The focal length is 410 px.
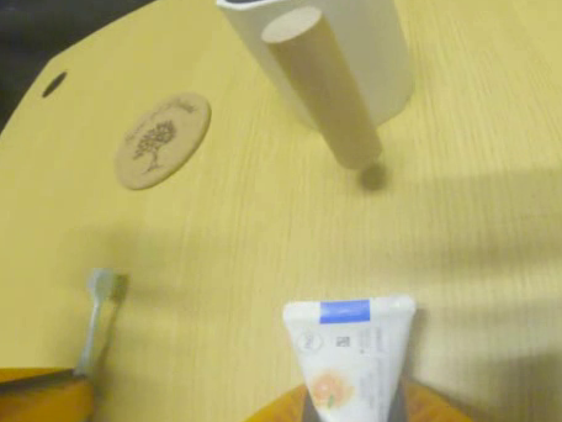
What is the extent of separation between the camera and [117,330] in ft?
0.733

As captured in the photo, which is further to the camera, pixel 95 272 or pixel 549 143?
pixel 95 272

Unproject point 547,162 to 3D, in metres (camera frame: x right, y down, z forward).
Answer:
(0.120, -0.027, 0.149)

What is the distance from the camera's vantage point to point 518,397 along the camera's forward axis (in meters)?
0.113

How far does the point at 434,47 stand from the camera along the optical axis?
0.212 m

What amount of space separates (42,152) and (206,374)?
36.7 cm

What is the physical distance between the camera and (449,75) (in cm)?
19.7

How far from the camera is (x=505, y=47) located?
0.621 ft

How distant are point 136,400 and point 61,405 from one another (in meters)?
0.048

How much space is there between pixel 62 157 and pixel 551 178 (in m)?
0.414

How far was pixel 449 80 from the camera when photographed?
0.195 meters

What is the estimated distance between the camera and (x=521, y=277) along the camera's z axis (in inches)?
5.30

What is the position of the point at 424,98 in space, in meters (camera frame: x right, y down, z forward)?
(0.076, -0.071, 0.197)

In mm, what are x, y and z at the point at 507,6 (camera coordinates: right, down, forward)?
(146, -165, 206)

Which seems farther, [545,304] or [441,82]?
[441,82]

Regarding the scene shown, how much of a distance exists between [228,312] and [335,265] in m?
0.061

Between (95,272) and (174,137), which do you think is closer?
(95,272)

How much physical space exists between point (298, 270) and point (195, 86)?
0.669 feet

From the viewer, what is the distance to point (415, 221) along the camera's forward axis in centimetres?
16.8

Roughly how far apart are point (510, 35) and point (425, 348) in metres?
0.213

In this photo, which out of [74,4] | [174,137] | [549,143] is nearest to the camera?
[549,143]

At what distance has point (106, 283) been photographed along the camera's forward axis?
0.728 feet

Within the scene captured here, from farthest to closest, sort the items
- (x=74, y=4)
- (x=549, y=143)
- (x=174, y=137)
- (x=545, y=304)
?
(x=74, y=4), (x=174, y=137), (x=549, y=143), (x=545, y=304)
